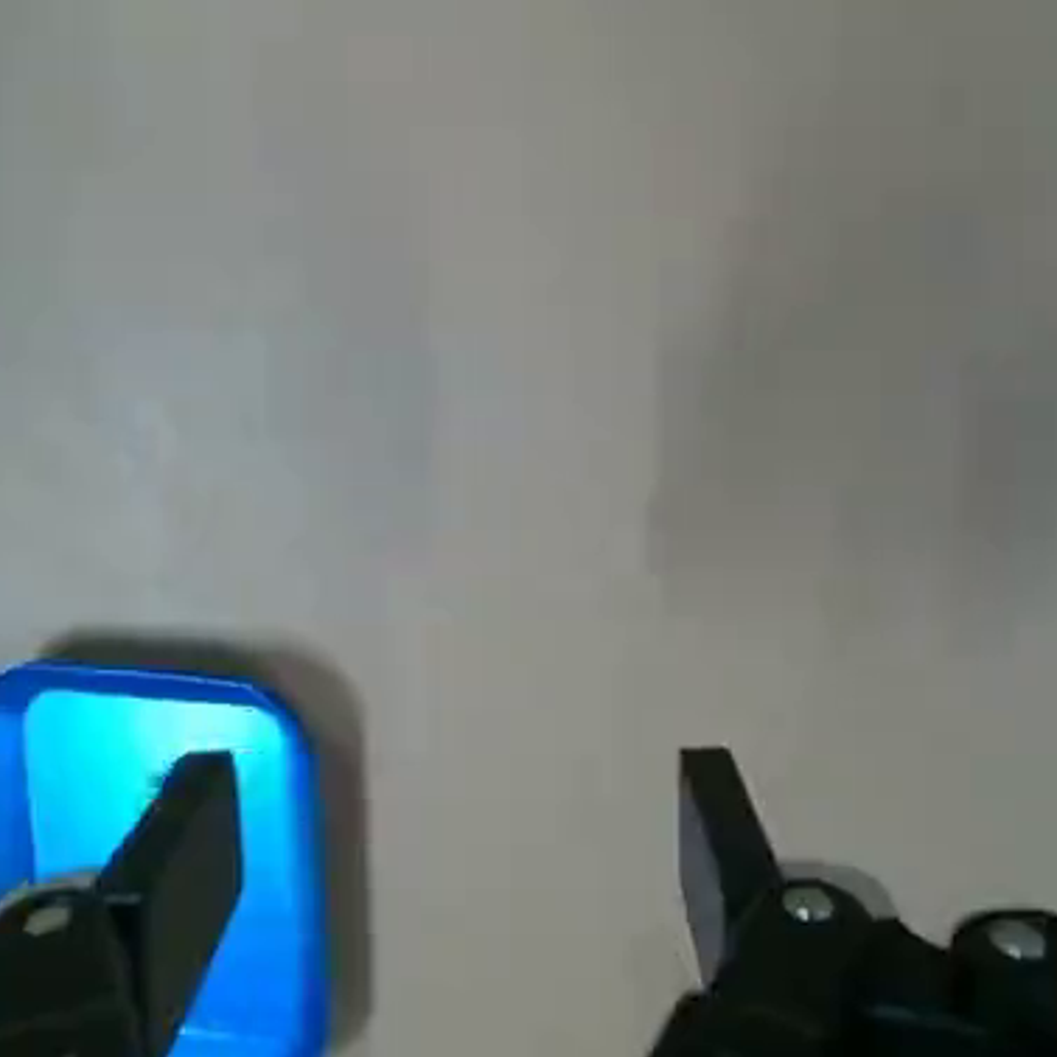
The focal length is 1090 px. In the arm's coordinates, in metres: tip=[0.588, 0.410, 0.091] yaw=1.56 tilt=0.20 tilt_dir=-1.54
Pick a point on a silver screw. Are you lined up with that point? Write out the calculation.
Silver screw: pixel (806, 901)
Spot straight below the gripper: (568, 598)
Gap right in the image ≈ 0.045 m
Gap up in the image ≈ 0.013 m (as if seen from straight overhead; perspective puts the point's pixel below the landing spot)
Image right, in the arm's axes = (cos(yaw), sin(yaw)) = (cos(1.56), sin(1.56)) = (0.011, 1.000)
Image up, in the arm's axes = (-sin(yaw), cos(yaw)) = (-1.000, 0.011)
Move = gap right × image right + gap up × image up = 0.045 × (0.011, 1.000) + 0.013 × (-1.000, 0.011) = (-0.013, 0.045) m
Target = tip + move = (0.588, 0.410) + (-0.013, 0.045) = (0.575, 0.455) m
Length of the move = √((-0.013)² + 0.045²) = 0.047 m
Lined up (within 0.02 m)? 0.047 ≥ 0.02, so no
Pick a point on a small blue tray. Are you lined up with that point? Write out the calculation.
Small blue tray: pixel (68, 744)
Spot straight below the gripper: (568, 598)
Gap right in the image ≈ -0.123 m
Gap up in the image ≈ -0.041 m
Image right, in the arm's axes = (cos(yaw), sin(yaw)) = (cos(1.56), sin(1.56)) = (0.011, 1.000)
Image up, in the arm's axes = (-sin(yaw), cos(yaw)) = (-1.000, 0.011)
Move = gap right × image right + gap up × image up = -0.123 × (0.011, 1.000) + (-0.041) × (-1.000, 0.011) = (0.040, -0.123) m
Target = tip + move = (0.588, 0.410) + (0.040, -0.123) = (0.628, 0.287) m
Length of the move = √(0.040² + (-0.123)²) = 0.129 m
Lined up (within 0.02 m)? 0.129 ≥ 0.02, so no
